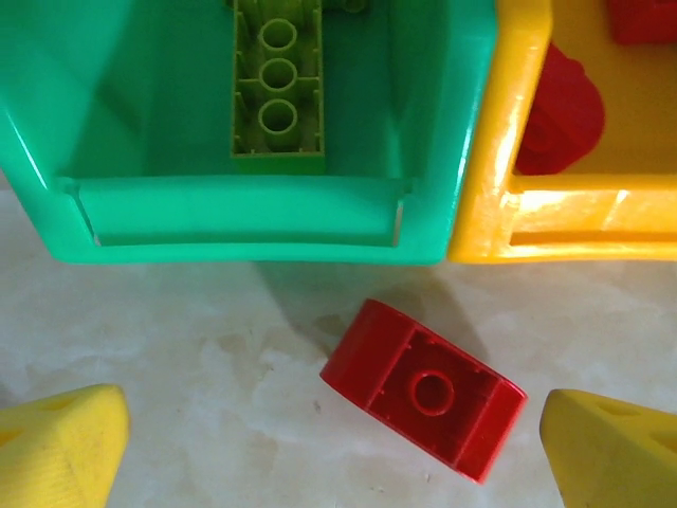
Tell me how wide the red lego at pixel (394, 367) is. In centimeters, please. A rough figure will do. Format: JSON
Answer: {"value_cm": 3}
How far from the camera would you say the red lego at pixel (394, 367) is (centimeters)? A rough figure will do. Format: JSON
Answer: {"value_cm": 13}
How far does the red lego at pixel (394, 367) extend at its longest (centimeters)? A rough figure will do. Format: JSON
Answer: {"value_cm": 6}
